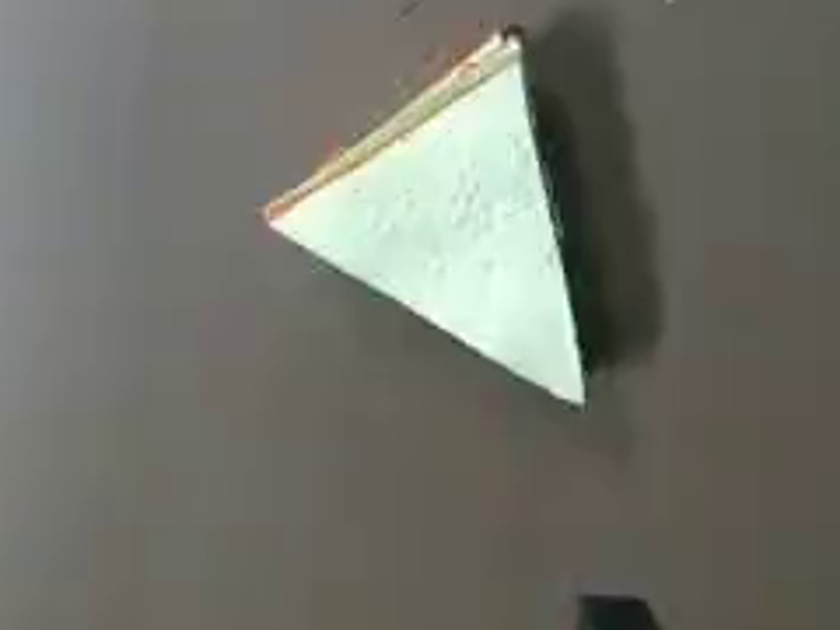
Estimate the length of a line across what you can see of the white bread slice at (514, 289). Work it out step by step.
True size ≈ 12.8 cm
Opposite edges: (389, 124), (584, 381)
Apparent size = √((584 − 389)² + (381 − 124)²) = 323 px
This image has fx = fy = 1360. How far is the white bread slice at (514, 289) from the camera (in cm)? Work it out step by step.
Distance from the camera = focal length × true size ÷ apparent size = 1360 × 12.8 ÷ 323 = 53.9 cm
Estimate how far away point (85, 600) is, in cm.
62.2
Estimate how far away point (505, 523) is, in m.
0.598
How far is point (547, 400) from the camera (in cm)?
58.6
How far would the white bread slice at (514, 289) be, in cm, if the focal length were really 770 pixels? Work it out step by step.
Distance from the camera = focal length × true size ÷ apparent size = 770 × 12.8 ÷ 323 = 30.5 cm
